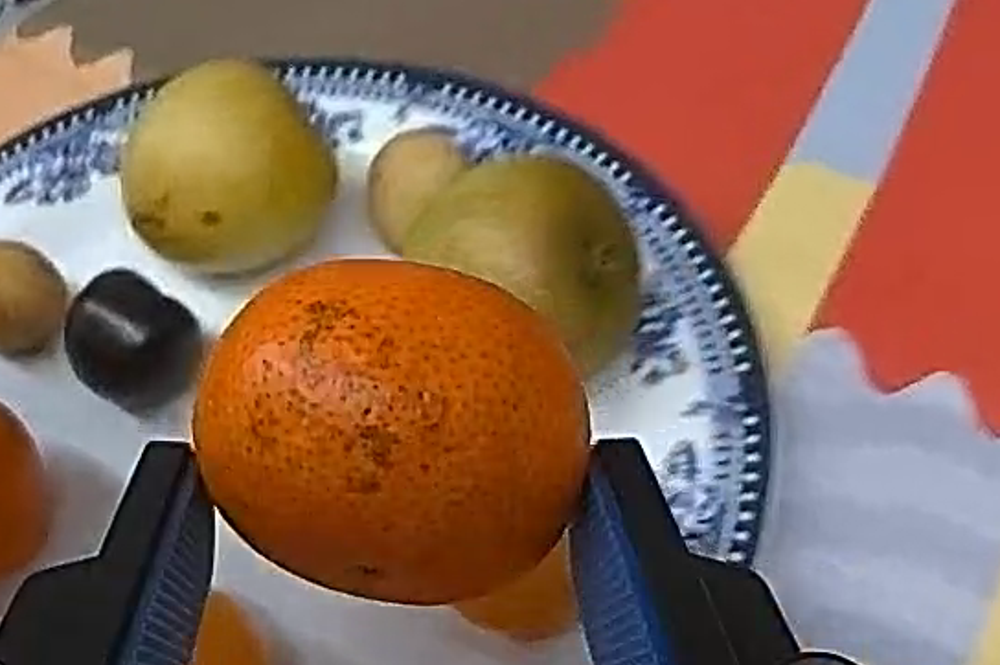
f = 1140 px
<question>Is the large orange small enough across to fit a 20mm opening? Return a boolean.</question>
<answer>false</answer>
<question>Please report the distance between the lens and the large orange.</question>
<answer>around 103mm</answer>
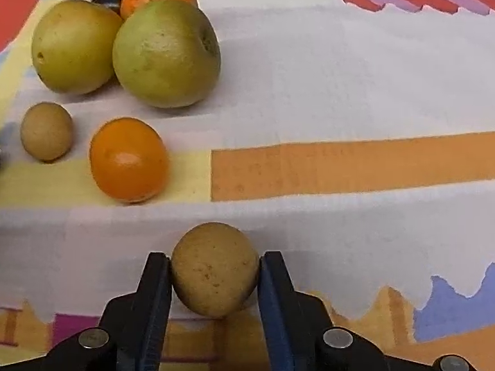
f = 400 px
<question>Please report the distance between the lens and the small brown fruit.</question>
<answer>around 105mm</answer>
